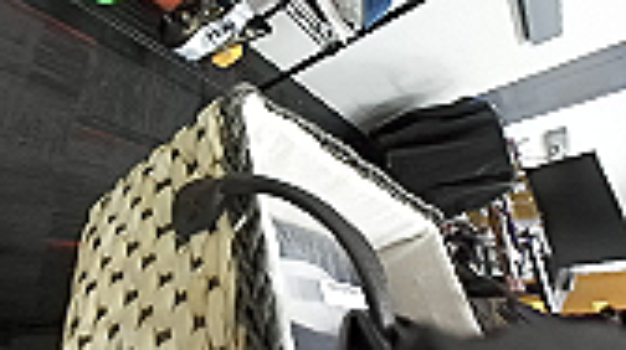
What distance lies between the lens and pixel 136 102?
1096mm

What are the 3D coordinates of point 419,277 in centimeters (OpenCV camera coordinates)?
(15.1, 12.8, 45.8)

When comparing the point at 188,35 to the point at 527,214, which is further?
the point at 527,214

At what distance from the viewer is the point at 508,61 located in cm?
168.6

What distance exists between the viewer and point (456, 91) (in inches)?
74.99

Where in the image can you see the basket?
(150, 269)

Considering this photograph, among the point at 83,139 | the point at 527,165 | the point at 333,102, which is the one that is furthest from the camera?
the point at 527,165

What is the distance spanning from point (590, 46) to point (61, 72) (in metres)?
2.183

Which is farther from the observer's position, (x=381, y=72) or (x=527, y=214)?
(x=527, y=214)

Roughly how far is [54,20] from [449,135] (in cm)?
158.7

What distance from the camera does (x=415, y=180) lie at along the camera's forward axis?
160.2 cm

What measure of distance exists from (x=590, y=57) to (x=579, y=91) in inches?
12.67

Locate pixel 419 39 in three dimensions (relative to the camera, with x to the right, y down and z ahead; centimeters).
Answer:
(50.6, -66.7, 152.8)

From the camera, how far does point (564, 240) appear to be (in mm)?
1815

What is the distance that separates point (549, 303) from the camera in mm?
2277

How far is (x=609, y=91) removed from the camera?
1.938 metres

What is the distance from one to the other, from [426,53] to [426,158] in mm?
507

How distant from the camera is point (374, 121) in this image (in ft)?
7.152
